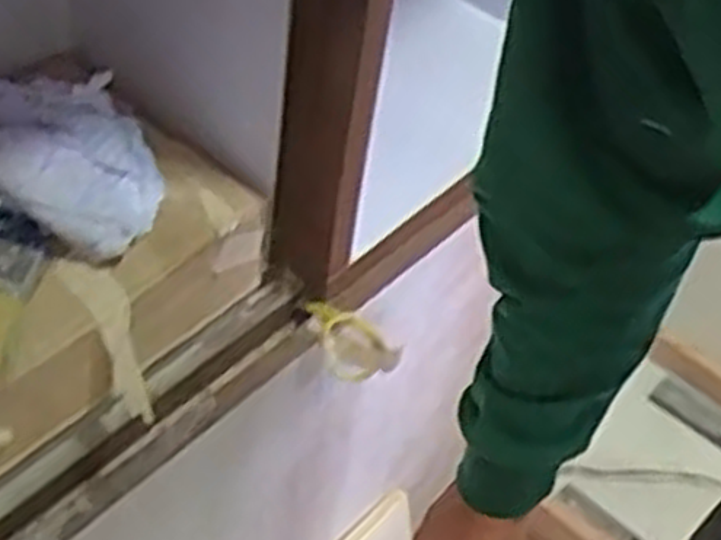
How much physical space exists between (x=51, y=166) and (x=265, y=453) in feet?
0.894

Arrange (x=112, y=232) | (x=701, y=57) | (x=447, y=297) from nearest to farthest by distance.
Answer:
(x=701, y=57) → (x=112, y=232) → (x=447, y=297)

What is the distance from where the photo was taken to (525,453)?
2.079ft

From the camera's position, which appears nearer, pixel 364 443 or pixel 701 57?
pixel 701 57

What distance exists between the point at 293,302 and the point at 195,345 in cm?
9.0

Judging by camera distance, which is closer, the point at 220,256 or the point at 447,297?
the point at 220,256

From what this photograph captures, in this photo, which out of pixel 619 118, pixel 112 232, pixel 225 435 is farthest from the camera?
pixel 225 435

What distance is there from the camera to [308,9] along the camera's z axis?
56.0 cm

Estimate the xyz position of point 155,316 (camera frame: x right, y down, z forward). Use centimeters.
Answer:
(-12.1, 2.7, 62.3)

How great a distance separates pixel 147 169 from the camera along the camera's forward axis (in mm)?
642

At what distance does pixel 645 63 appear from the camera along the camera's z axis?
40.9 cm

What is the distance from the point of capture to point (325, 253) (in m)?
0.695

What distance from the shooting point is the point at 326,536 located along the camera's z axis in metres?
0.993

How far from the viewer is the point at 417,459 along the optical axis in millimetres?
1091

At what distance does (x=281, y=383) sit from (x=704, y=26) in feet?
1.360

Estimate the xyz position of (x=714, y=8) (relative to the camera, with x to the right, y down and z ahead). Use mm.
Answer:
(106, -79, 340)

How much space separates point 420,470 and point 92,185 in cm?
60.5

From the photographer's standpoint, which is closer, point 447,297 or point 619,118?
point 619,118

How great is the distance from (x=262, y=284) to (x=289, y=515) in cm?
26.6

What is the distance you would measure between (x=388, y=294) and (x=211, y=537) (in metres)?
0.219

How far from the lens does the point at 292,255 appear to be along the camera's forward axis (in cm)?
71.0

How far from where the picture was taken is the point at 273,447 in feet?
2.511

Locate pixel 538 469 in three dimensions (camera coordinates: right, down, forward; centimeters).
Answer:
(10.4, 11.8, 64.2)
